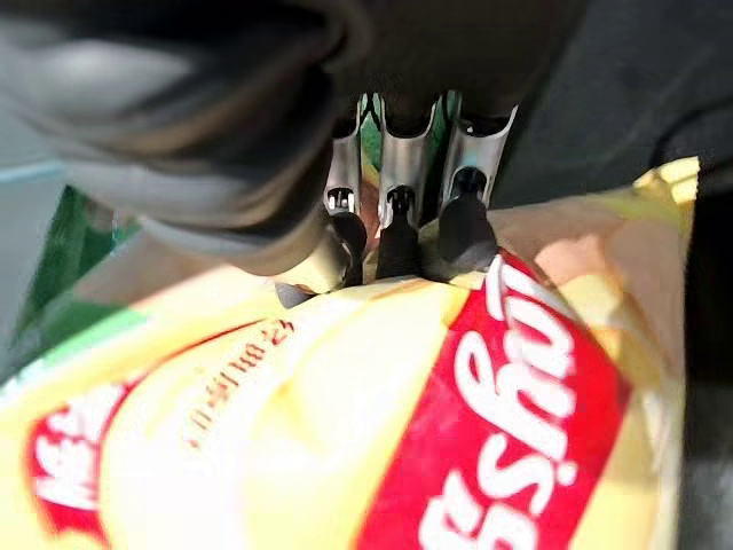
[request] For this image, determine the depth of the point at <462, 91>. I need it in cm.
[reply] Around 7.9 cm
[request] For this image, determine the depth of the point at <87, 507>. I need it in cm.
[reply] Around 9.0 cm
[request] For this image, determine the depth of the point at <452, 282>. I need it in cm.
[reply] Around 8.9 cm
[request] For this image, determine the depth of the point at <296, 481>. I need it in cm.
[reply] Around 6.8 cm
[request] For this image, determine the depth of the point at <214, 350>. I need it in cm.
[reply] Around 9.2 cm
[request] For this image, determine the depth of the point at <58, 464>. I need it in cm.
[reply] Around 9.9 cm
